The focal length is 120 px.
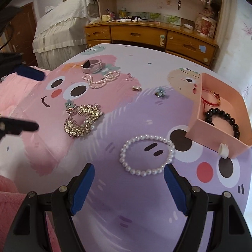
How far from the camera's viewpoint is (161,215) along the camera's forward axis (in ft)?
0.381

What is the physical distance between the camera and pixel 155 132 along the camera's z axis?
0.188 m

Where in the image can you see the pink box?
[245,108]

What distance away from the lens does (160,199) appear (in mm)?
129

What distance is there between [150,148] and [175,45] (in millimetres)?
804

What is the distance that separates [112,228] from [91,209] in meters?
0.039

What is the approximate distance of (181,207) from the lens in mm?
60

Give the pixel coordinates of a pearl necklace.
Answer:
[101, 79]

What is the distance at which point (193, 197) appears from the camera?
0.194 ft

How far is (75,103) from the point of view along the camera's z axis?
236mm

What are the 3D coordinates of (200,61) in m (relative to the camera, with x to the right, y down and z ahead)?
(0.502, -0.447, 0.601)

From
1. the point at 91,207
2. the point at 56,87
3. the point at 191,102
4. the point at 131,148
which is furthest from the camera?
the point at 56,87

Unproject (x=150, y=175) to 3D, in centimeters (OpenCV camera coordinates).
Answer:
(3.3, 6.7, 15.0)

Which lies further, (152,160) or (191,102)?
(191,102)

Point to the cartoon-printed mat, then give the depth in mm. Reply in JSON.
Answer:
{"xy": [140, 203], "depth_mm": 128}

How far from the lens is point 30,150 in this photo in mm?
177

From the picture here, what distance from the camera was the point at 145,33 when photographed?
66.6cm

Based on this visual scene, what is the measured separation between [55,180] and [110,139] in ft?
0.369

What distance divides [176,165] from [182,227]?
0.095 meters

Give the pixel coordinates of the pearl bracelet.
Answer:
(146, 155)

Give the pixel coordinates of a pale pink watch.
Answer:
(91, 65)

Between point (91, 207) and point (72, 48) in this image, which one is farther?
point (72, 48)

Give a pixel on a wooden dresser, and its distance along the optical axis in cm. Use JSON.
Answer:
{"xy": [148, 36], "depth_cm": 68.1}
